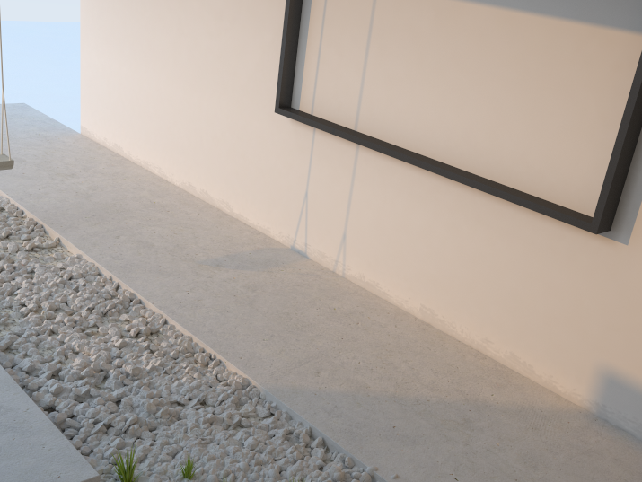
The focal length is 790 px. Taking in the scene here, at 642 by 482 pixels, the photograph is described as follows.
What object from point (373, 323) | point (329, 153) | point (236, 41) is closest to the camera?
point (373, 323)

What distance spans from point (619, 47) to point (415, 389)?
1515 mm

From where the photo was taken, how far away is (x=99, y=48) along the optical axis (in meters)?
5.86

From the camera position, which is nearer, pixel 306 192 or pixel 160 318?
pixel 160 318

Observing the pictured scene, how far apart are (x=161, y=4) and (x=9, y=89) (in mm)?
6177

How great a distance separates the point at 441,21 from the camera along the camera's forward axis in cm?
355

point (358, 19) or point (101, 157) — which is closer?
point (358, 19)

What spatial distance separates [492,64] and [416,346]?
1270mm

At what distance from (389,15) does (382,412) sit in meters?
1.84

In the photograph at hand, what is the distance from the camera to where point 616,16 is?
297 cm

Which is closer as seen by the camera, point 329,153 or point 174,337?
point 174,337

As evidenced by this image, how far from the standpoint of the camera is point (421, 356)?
3.54 metres

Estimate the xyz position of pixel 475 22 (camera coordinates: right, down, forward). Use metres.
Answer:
(0.64, -0.91, 3.42)

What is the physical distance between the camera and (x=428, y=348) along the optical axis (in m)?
3.63

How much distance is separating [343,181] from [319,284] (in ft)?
1.81

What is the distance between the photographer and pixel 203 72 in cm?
495

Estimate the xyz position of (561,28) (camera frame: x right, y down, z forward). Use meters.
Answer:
(0.92, -0.81, 3.13)

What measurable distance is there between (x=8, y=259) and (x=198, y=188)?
1492 mm

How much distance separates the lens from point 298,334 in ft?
11.8

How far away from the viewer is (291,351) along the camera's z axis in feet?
11.3

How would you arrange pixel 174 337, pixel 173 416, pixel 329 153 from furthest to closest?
pixel 329 153 → pixel 174 337 → pixel 173 416

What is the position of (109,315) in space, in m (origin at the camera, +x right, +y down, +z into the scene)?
(-0.97, 0.34, 3.62)

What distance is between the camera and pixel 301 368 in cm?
331
